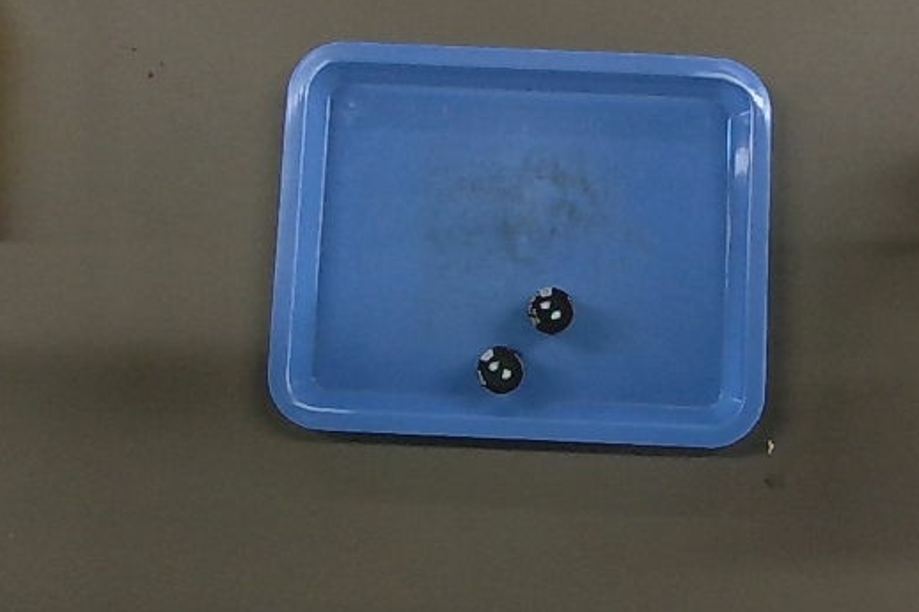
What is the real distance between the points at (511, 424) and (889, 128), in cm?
33.5
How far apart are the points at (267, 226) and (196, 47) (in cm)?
14.1
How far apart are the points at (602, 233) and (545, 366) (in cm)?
10.0
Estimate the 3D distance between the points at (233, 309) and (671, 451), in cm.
31.9
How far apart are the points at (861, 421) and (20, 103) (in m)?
0.628
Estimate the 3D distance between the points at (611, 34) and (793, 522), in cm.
36.3
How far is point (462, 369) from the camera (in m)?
0.837
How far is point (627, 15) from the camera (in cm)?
87.2
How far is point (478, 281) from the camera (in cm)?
84.7
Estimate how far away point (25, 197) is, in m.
0.849
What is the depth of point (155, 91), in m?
0.871
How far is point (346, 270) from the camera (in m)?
0.849
